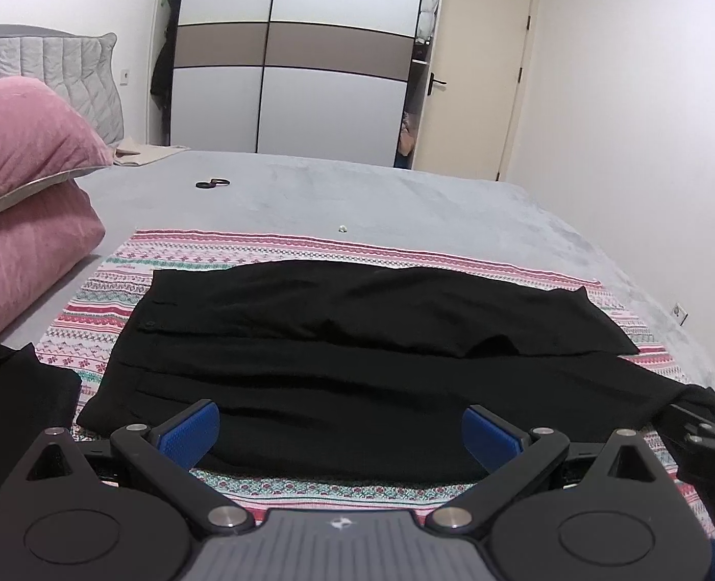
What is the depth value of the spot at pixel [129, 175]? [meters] The camera is 1.13 m from the spot at pixel [129, 175].
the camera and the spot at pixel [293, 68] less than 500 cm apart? yep
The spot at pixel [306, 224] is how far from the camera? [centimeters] I'd estimate 100 cm.
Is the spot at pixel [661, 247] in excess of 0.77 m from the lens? yep
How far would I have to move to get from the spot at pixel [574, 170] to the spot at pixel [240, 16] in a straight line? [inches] Looks like 90 in.
